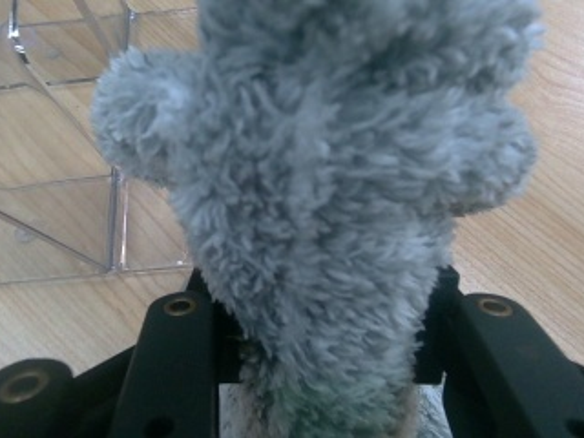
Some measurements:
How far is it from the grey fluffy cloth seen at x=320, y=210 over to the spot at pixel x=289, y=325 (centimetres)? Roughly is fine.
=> about 2 cm
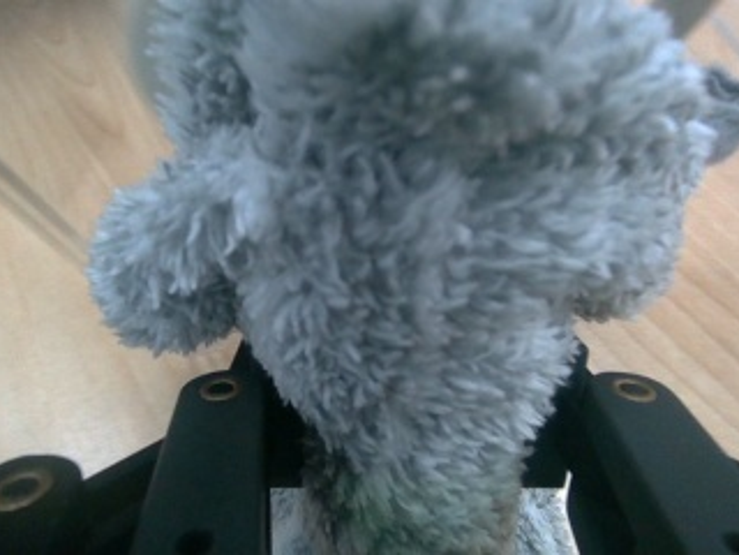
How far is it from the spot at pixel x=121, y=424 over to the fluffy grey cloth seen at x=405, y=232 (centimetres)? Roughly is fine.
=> about 14 cm
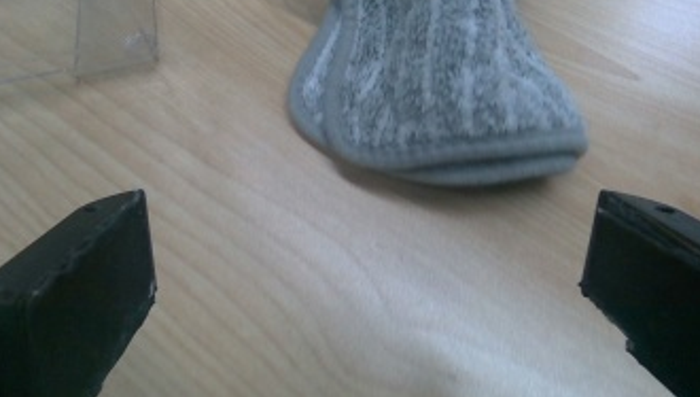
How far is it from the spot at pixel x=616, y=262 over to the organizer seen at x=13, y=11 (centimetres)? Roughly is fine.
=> about 30 cm
